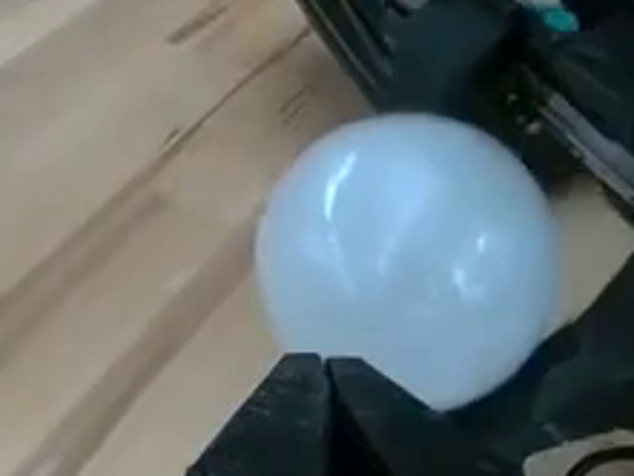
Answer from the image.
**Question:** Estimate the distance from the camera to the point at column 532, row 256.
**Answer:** 17.7 centimeters

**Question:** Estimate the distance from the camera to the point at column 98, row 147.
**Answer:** 32.4 centimeters

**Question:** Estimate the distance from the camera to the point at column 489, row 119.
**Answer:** 22.0 centimeters

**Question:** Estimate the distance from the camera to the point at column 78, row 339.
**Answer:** 26.0 centimeters

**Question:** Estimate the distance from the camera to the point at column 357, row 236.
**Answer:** 16.9 centimeters

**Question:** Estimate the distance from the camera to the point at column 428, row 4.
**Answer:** 22.1 centimeters

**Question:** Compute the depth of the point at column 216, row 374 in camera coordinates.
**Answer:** 25.6 centimeters

